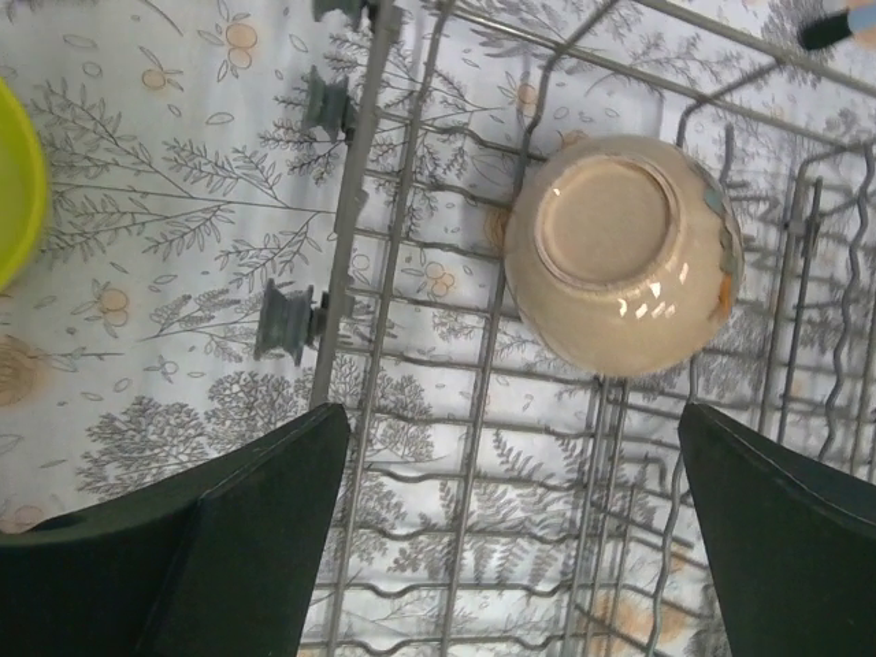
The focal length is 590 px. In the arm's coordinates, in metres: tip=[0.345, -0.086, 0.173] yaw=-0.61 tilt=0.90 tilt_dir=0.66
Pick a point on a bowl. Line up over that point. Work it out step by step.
Bowl: pixel (622, 245)
Where the gripper would land: (411, 364)
Offset right in the picture ≈ 0.067 m
Offset up in the picture ≈ 0.052 m
Picture right, in the arm's axes = (cos(yaw), sin(yaw)) = (cos(-0.61), sin(-0.61)) = (0.820, -0.573)
Picture up, in the arm's axes = (-sin(yaw), cos(yaw)) = (0.573, 0.820)
Move = offset right × picture right + offset up × picture up = 0.067 × (0.820, -0.573) + 0.052 × (0.573, 0.820) = (0.085, 0.004) m
Goal = tip + move = (0.345, -0.086) + (0.085, 0.004) = (0.430, -0.082) m
Distance to move = √(0.085² + 0.004²) = 0.085 m
Lined up before moving (within 0.02 m)? 0.085 ≥ 0.02, so no
